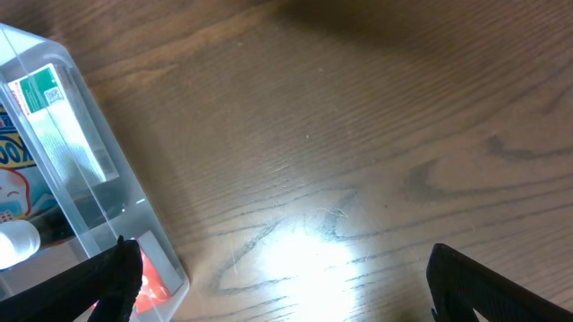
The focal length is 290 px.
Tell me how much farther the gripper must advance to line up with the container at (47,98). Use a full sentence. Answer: In the pointing direction, the distance still to close between the jaws and the container at (47,98) is 7.6 in.
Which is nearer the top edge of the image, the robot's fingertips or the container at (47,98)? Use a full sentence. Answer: The container at (47,98) is nearer the top of the image than the robot's fingertips.
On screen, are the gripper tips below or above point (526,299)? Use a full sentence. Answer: In the photo, the gripper tips are above point (526,299).
